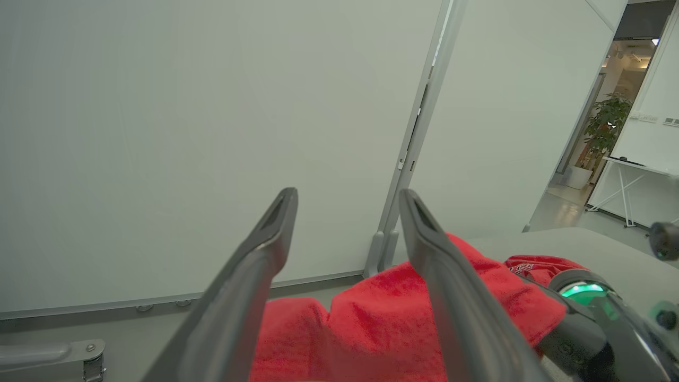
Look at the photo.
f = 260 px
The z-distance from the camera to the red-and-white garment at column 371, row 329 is 5.3 in.
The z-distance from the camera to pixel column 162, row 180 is 23.6 in.
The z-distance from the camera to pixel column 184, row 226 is 26.1 in.
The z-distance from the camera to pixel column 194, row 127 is 22.9 in.
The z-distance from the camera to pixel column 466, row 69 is 32.1 in.
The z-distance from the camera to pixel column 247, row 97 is 23.5 in.
